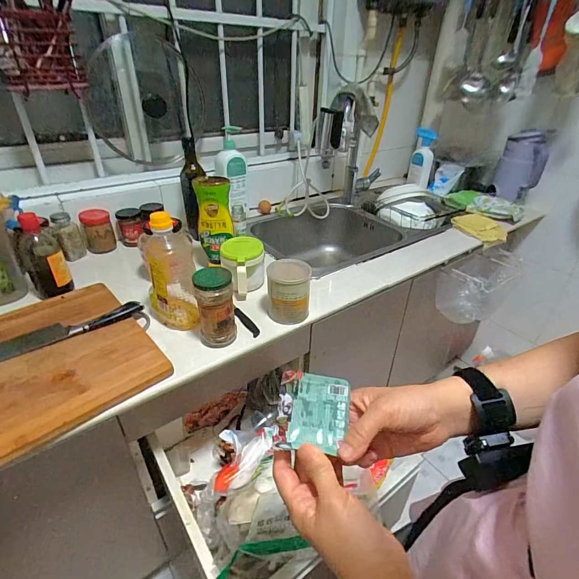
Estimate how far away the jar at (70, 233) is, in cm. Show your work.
Edges: (58, 211), (79, 259)
Physical size ≈ 13.2 cm
Size in the image = √((79 − 58)² + (259 − 211)²) = 52 px
Focal length ≈ 350 px
Distance from the camera = focal length × physical size / size in the image = 350 × 13.2 / 52 = 88.8 cm
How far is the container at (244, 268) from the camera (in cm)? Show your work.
Edges: (242, 235), (242, 300)
Physical size ≈ 14.2 cm
Size in the image = 300 − 235 = 65 px
Distance from the camera = focal length × physical size / size in the image = 350 × 14.2 / 65 = 76.5 cm
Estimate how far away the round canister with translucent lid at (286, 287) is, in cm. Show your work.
Edges: (289, 258), (289, 324)
Physical size ≈ 13.2 cm
Size in the image = 324 − 258 = 66 px
Distance from the camera = focal length × physical size / size in the image = 350 × 13.2 / 66 = 70.0 cm
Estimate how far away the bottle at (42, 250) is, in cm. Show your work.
Edges: (23, 212), (59, 295)
Physical size ≈ 18.9 cm
Size in the image = √((59 − 23)² + (295 − 212)²) = 90 px
Distance from the camera = focal length × physical size / size in the image = 350 × 18.9 / 90 = 73.5 cm
